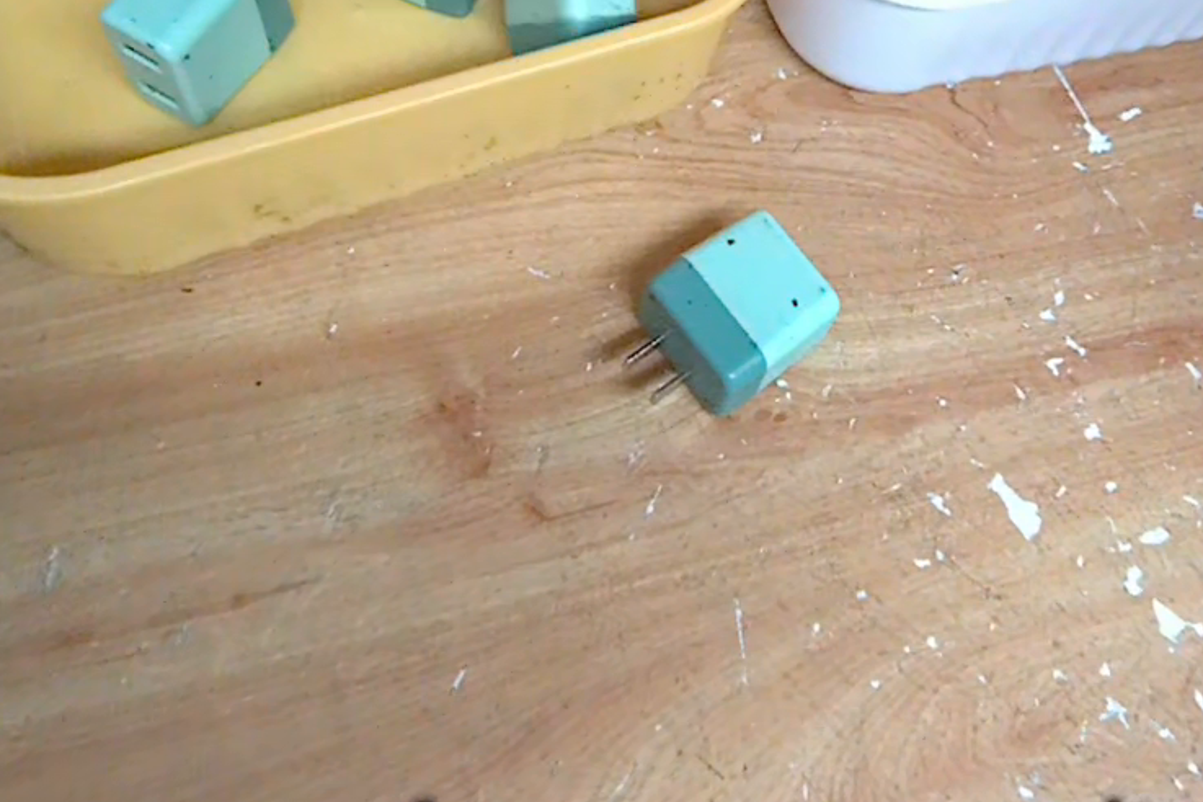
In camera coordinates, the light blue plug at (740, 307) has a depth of 31.5 cm.
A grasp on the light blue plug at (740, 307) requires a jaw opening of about 4.9 cm.
